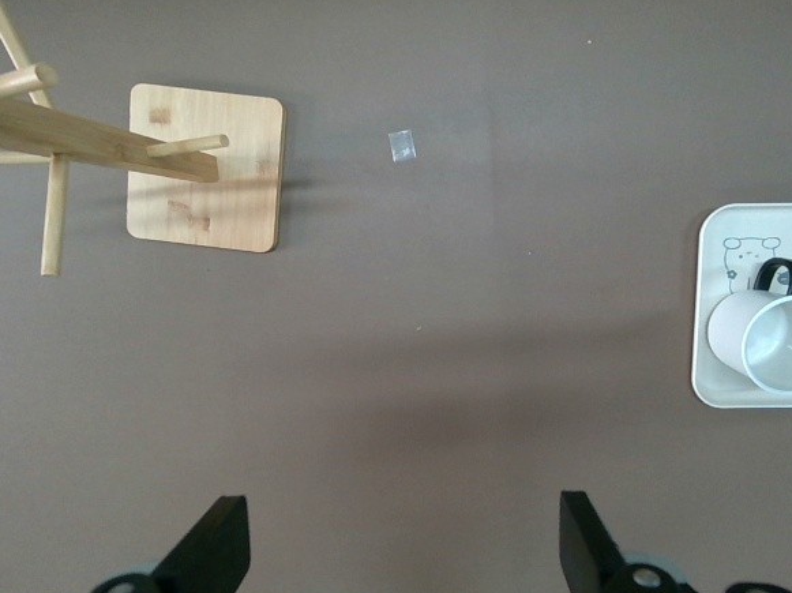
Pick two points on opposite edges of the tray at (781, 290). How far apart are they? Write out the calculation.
True span ≈ 22.0 cm
Opposite edges: (781, 203), (781, 406)
Span in the image = 406 - 203 = 203 px
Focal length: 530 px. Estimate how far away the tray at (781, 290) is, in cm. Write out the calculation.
Depth = focal length · true span / span in the image = 530 · 22.0 / 203 = 57.4 cm
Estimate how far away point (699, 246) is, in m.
0.553
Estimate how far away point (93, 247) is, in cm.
57.8
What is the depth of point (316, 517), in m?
0.613
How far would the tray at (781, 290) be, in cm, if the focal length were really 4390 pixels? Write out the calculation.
Depth = focal length · true span / span in the image = 4390 · 22.0 / 203 = 475.8 cm
